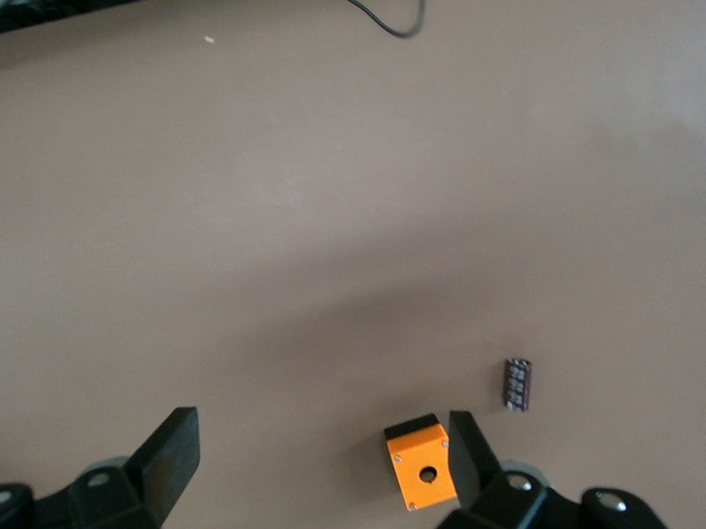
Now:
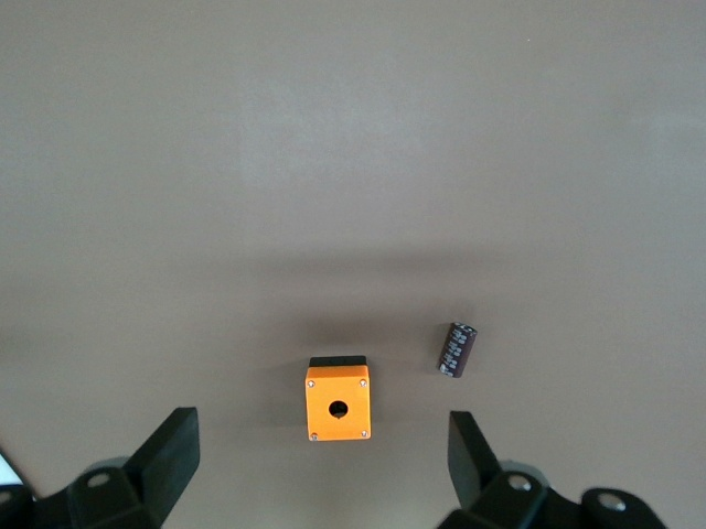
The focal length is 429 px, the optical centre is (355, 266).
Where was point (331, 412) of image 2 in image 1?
[422, 479]
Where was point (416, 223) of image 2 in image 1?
[448, 279]
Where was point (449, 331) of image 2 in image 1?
[505, 368]
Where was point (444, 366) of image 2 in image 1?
[510, 403]
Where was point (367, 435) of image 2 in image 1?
hidden
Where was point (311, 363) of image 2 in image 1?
[387, 434]
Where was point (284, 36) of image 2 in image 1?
[286, 149]
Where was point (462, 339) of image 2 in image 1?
[521, 375]
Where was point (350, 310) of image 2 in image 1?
[409, 375]
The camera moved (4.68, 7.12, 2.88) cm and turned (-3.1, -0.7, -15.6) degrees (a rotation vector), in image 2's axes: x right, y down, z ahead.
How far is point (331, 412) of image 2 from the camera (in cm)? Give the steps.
Match in image 1: (422, 479)
Lens distortion: small
Without the rotation = (422, 479) rotated by (3.1, 0.7, 15.6) degrees = (370, 462)
Parallax in y = 462 - 412 = 50 px
Pixels from centre = 462 - 266 = 196 px
Depth = (focal length · move down - pixels from centre · move ahead) / parallax = (429 · 7.12 - 196 · 2.88) / 50 = (3054.48 - 564.48) / 50 = 2490 / 50 = 49.8 cm
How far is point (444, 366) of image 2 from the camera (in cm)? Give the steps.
Match in image 1: (510, 403)
Lens distortion: small
Without the rotation = (510, 403) rotated by (3.1, 0.7, 15.6) degrees = (474, 415)
Parallax in y = 415 - 366 = 49 px
Pixels from centre = 415 - 266 = 149 px
Depth = (focal length · move down - pixels from centre · move ahead) / parallax = (429 · 7.12 - 149 · 2.88) / 49 = (3054.48 - 429.12) / 49 = 2625.36 / 49 = 53.6 cm
